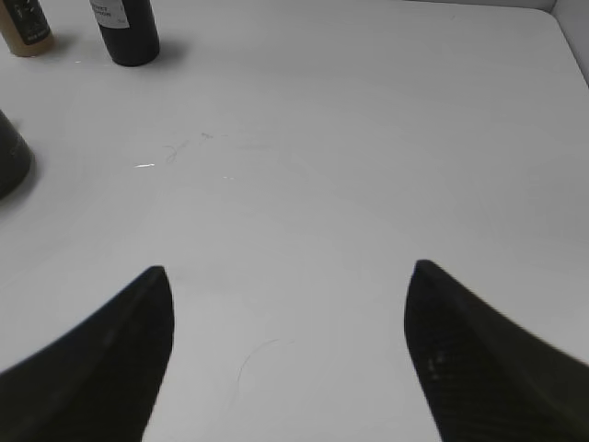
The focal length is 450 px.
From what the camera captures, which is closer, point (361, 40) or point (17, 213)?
point (17, 213)

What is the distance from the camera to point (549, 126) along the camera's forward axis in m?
0.46

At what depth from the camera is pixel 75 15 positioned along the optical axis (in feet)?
1.92

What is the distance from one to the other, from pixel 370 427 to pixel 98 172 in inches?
12.38

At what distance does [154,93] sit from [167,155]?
9.8cm

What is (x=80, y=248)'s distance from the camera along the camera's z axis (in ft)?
1.21

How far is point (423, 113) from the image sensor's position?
1.558ft

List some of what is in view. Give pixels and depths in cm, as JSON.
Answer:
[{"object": "juice bottle", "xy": [26, 28], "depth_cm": 50.8}, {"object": "wine bottle", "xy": [126, 30], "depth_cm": 48.6}]

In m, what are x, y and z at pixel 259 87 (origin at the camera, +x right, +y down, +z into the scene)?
(-0.040, -0.128, 0.498)

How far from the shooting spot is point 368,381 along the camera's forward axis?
0.30 meters

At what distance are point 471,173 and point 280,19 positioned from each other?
322 millimetres

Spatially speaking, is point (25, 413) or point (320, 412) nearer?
point (25, 413)

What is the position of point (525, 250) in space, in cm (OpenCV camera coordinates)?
(18.7, 3.7, 37.1)

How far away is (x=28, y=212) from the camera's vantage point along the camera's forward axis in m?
0.39

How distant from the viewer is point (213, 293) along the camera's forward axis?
1.128ft

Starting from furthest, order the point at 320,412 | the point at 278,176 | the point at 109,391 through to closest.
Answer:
the point at 278,176 → the point at 320,412 → the point at 109,391

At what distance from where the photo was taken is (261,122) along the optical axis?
18.28 inches

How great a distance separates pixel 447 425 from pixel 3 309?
0.34 metres
